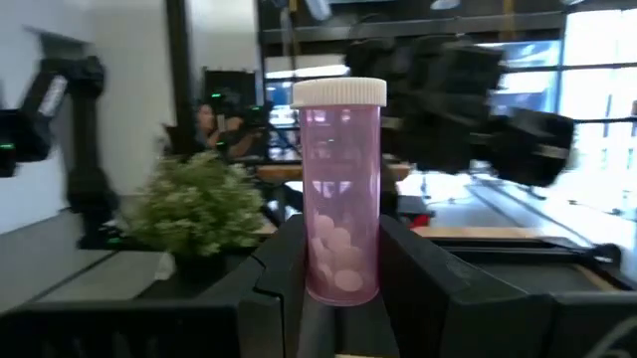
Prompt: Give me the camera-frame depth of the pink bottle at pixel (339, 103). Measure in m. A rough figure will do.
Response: 0.08 meters

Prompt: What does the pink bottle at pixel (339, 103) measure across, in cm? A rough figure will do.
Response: 2 centimeters

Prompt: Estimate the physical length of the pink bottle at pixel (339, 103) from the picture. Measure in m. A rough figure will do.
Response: 0.06 meters

